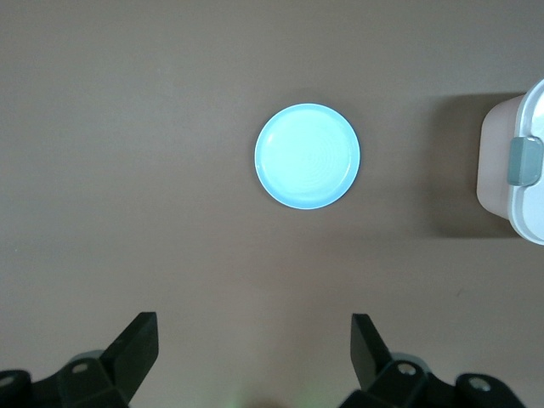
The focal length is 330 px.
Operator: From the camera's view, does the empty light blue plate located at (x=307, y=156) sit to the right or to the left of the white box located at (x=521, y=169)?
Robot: Left.
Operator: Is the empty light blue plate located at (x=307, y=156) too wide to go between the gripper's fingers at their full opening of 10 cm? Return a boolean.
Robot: True
